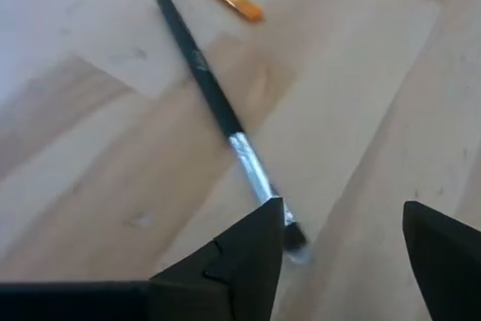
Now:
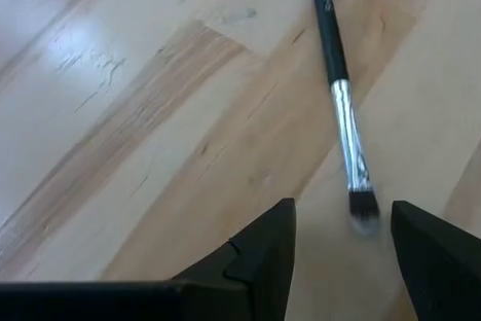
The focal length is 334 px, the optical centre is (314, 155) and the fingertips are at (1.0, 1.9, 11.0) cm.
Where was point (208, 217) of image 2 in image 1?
[75, 261]
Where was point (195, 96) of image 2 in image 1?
[72, 132]
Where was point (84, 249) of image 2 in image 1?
out of view
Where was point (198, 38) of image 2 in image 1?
[79, 73]
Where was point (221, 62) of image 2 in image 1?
[104, 100]
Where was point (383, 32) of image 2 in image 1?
[267, 84]
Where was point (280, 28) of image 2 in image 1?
[168, 72]
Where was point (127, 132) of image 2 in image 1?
out of view
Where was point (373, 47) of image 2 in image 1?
[258, 98]
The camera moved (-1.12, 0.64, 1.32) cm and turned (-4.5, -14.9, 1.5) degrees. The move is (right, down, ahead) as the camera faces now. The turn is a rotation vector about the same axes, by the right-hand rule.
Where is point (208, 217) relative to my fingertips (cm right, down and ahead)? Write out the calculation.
In image 1: (75, 261)
Lens distortion: small, but there's too little parallax to triangulate reliably
Depth by eye ≈ 11.9 cm
Right of the camera = (x - centre x) · depth / focal length = (208 - 314) · 11.9 / 334 = -3.8 cm
Down from the camera = (y - centre y) · depth / focal length = (217 - 155) · 11.9 / 334 = 2.2 cm
From the fingertips = (right, down, depth) - fingertips = (-3.8, 2.2, 11.9) - (1.0, 1.9, 11.0) = (-4.8, 0.3, 0.9) cm
Would the fingertips close on that exact spot? maybe
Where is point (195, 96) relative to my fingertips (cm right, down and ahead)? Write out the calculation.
In image 1: (72, 132)
Lens distortion: small
Corrected for the turn = (72, 132) rotated by (4.5, 14.9, -1.5) degrees = (184, 115)
Disparity in y = 115 - 96 = 19 px
Pixels from centre = 115 - 155 = -40 px
Depth = (focal length · move down - pixels from centre · move ahead) / disparity = (334 · 0.64 - (-40) · 1.32) / 19 = (213.76 - (-52.8)) / 19 = 266.56 / 19 = 14.0 cm
Right of the camera = (x - centre x) · depth / focal length = (195 - 314) · 14.0 / 334 = -5.0 cm
Down from the camera = (y - centre y) · depth / focal length = (96 - 155) · 14.0 / 334 = -2.5 cm
From the fingertips = (right, down, depth) - fingertips = (-5.0, -2.5, 14.0) - (1.0, 1.9, 11.0) = (-6.0, -4.4, 3.0) cm
Would the fingertips close on that exact spot? no
